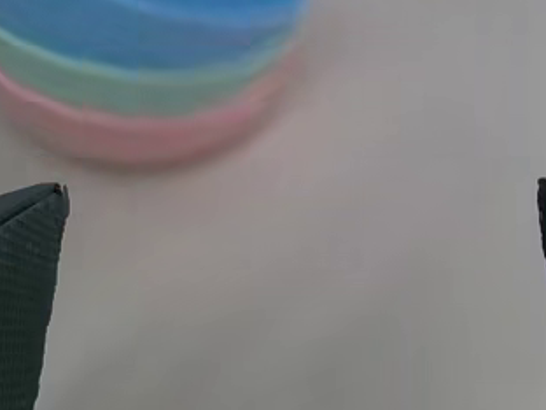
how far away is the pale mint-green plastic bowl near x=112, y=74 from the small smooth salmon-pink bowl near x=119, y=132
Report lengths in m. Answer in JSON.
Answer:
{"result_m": 0.031}
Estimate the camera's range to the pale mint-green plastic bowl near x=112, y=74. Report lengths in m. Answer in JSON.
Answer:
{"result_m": 0.224}
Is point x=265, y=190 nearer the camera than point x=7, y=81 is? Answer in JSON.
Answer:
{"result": false}
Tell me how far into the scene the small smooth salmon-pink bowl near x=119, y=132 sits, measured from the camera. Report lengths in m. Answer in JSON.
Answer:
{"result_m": 0.250}
